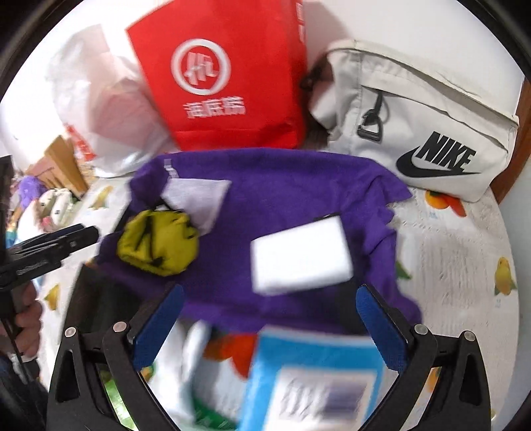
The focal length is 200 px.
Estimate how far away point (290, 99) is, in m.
0.217
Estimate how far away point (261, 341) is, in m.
0.117
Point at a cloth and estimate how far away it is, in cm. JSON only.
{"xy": [282, 186], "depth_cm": 25.8}
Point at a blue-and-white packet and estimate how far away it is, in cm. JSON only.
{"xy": [315, 375], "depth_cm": 9.9}
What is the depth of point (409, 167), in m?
0.209
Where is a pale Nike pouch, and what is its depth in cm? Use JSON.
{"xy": [425, 133], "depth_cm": 17.0}
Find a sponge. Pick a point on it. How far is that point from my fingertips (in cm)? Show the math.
Where the fingertips would meet: at (271, 281), depth ≈ 12.9 cm
Sponge: at (300, 255), depth ≈ 16.1 cm
Ahead = object depth − fingertip depth = 16.1 − 12.9 = 3.2 cm
Right of the fingertips ≈ 2.4 cm
Down from the fingertips ≈ -1.2 cm
Distance = √(ahead² + right² + down²) = √(3.2² + 2.4² + (-1.2)²) = 4.2 cm
